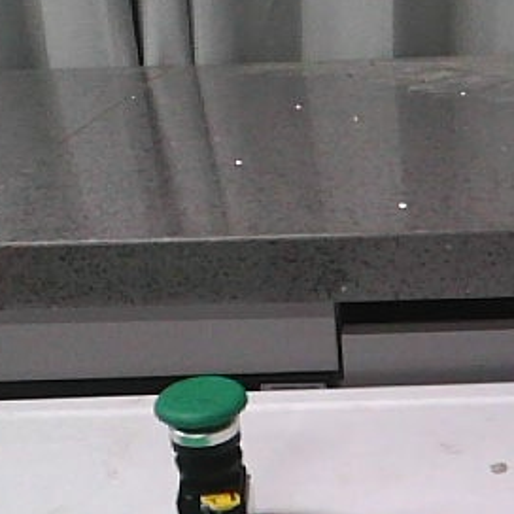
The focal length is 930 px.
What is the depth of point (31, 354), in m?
0.559
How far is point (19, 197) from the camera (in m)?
0.595
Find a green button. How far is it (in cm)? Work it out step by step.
Location: (203, 403)
Endpoints: (155, 404), (244, 404)
Size in the image = 244 - 155 = 89 px
Actual size ≈ 3.7 cm
Distance from the camera = focal length × actual size / size in the image = 930 × 3.7 / 89 = 38.7 cm
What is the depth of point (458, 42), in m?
1.133
